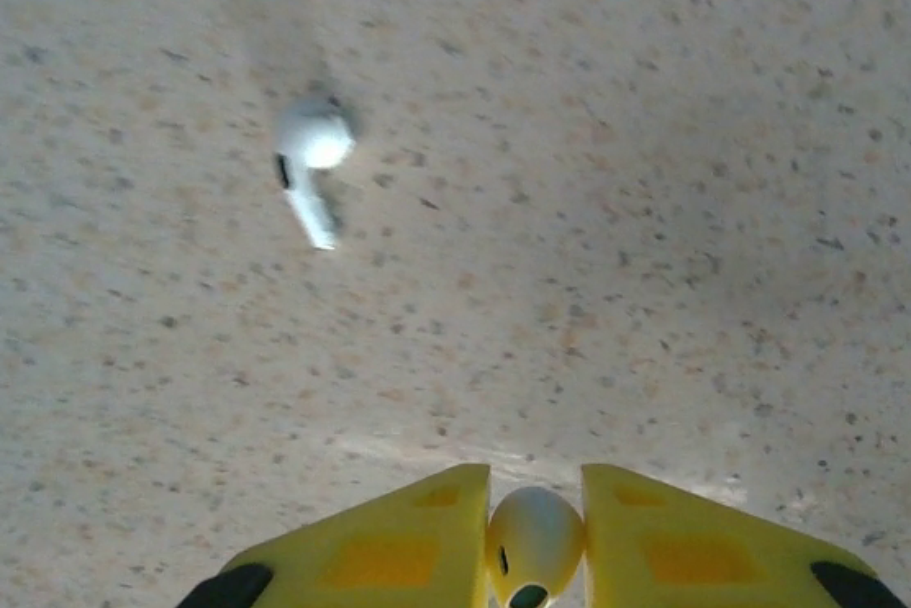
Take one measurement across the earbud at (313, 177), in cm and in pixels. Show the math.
Actual size ≈ 3.2 cm
Opposite edges: (310, 239), (317, 99)
Size in the image = √((317 − 310)² + (239 − 99)²) = 140 px
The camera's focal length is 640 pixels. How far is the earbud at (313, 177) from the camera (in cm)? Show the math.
Distance = focal length × actual size ÷ size in the image = 640 × 3.2 ÷ 140 = 14.6 cm
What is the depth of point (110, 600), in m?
0.18
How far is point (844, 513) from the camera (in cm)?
13.9
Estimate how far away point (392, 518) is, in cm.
7.2
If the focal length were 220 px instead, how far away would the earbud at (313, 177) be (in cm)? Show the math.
Distance = focal length × actual size ÷ size in the image = 220 × 3.2 ÷ 140 = 5.0 cm
